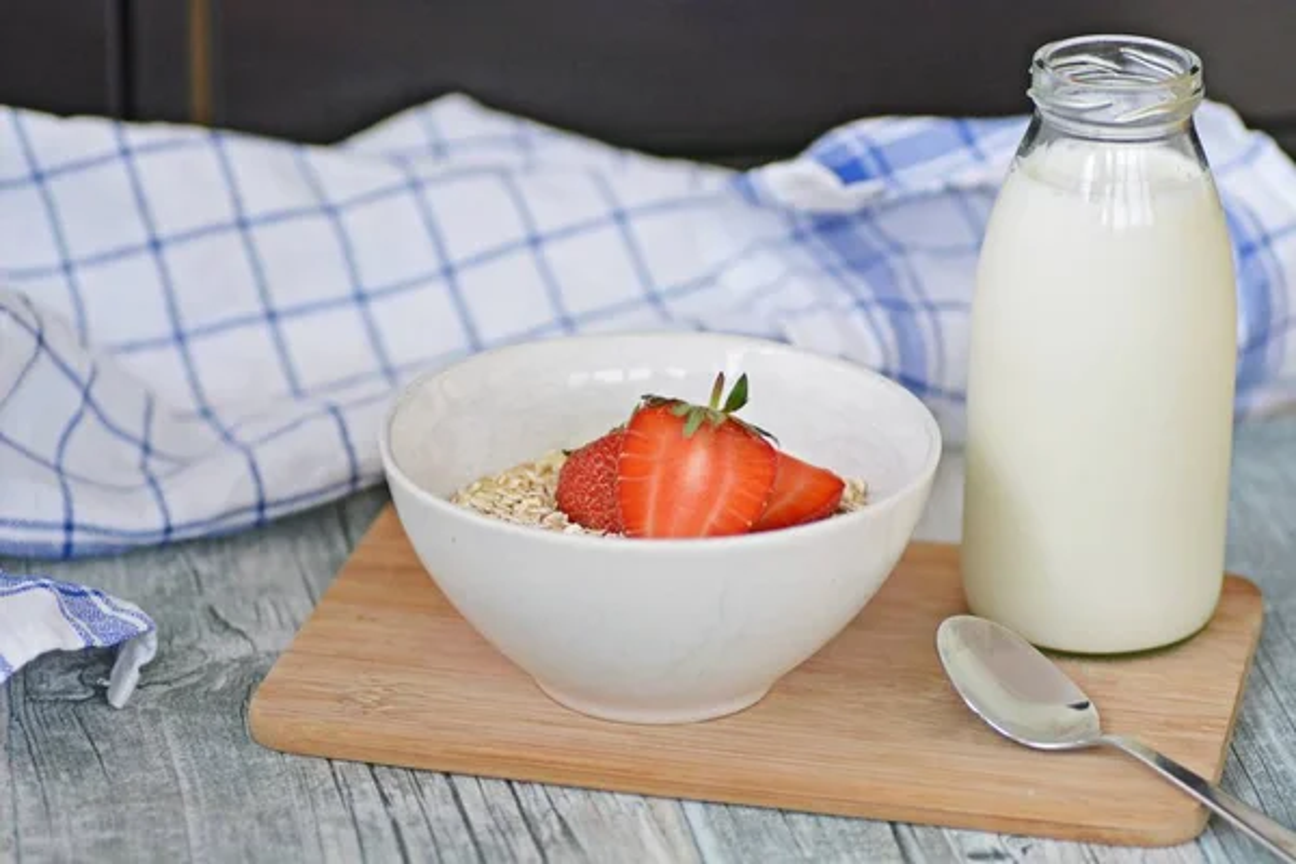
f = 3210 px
For a two-finger grasp, how wide is the white ceramic bowl @ [653, 588]?

11.8 centimeters

Could you estimate how far the bowl rim is from the camera?

70.6 centimeters

In the real world, how wide is the red fruit @ [694, 469]?

3.7 centimeters

Across, is the glass milk bottle bigger than 9.9 centimeters? (yes/no)

no

In the real world, how long is the wooden plank?

22.3 centimeters

The bottle neck — real length?

4.0 centimeters

How long does the bowl rim measure from end to end?

12.9 centimeters

What would a ruler say the glass milk bottle is, lengthwise?

14.6 centimeters

